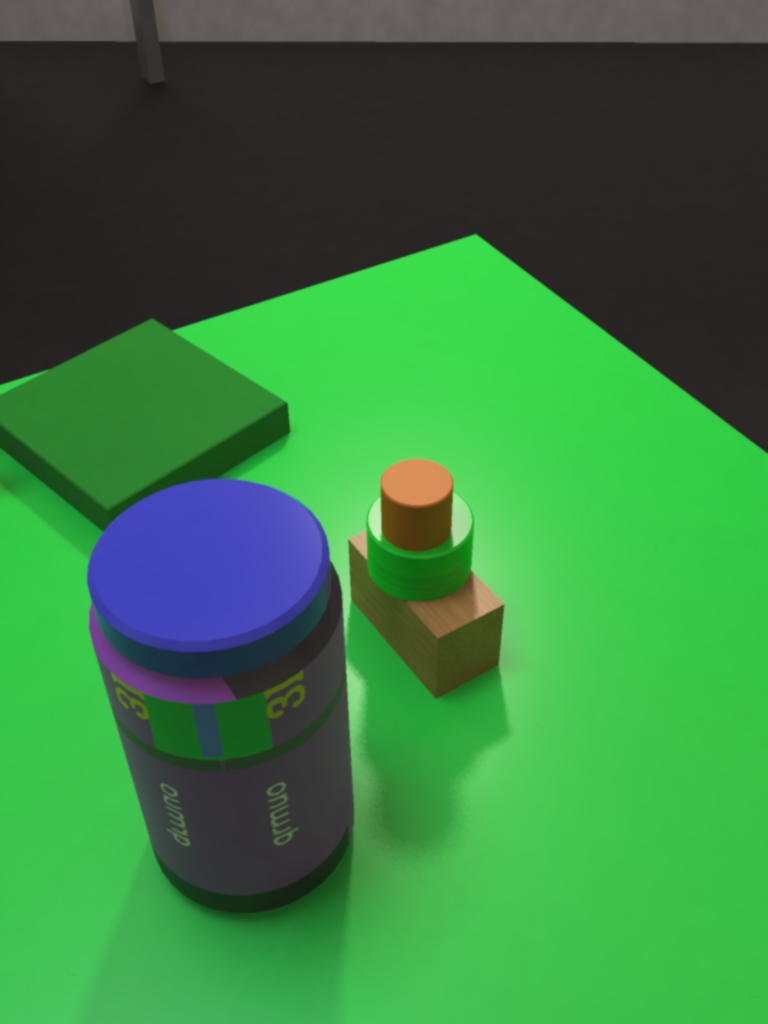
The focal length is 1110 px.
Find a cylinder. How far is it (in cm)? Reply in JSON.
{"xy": [416, 504], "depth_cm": 40.5}
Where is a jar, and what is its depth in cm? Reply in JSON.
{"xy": [228, 688], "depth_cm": 29.8}
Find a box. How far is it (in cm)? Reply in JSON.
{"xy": [136, 421], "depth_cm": 55.2}
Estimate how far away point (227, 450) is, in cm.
54.6
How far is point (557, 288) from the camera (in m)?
2.150
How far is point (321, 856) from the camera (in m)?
0.374
